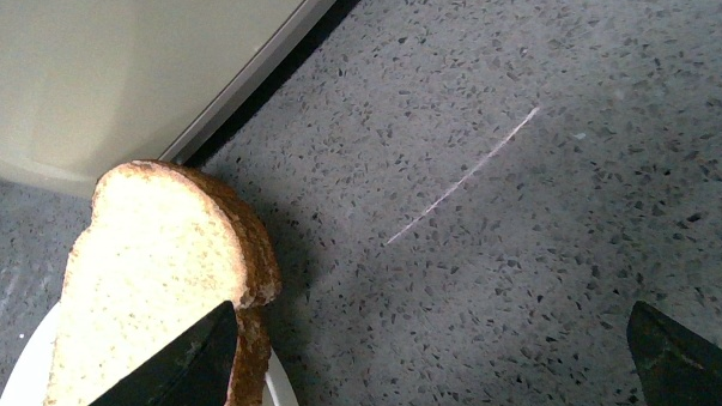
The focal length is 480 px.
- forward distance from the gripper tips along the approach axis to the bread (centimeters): 5.3
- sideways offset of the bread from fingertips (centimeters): left by 7.8
